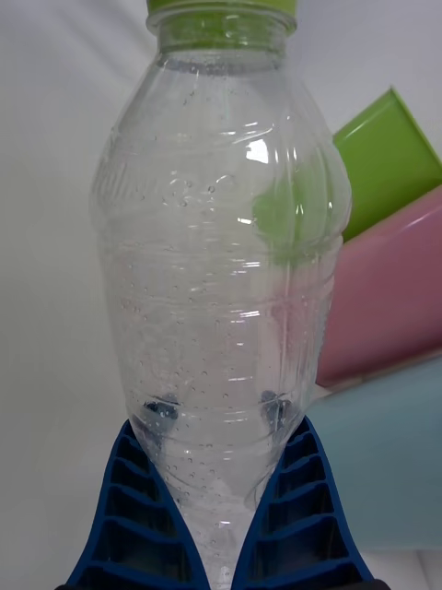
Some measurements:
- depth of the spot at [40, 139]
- 30.5 cm
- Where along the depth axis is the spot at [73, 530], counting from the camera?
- 19.1 cm
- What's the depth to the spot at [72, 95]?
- 36.4 cm
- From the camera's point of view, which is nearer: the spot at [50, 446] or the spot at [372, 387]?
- the spot at [50, 446]
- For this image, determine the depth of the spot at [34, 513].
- 18.3 cm
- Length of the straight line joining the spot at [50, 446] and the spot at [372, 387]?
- 28.5 cm
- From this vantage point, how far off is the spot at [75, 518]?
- 19.4 cm
